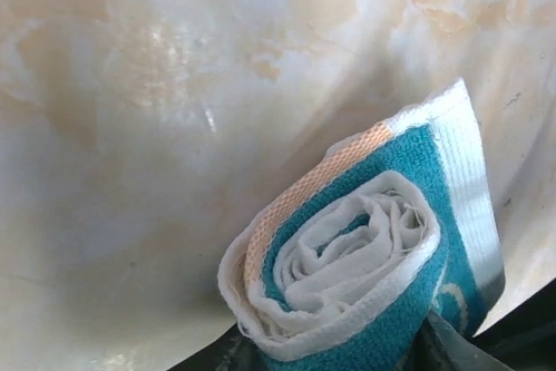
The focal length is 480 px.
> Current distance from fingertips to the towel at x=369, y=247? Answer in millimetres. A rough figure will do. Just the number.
39
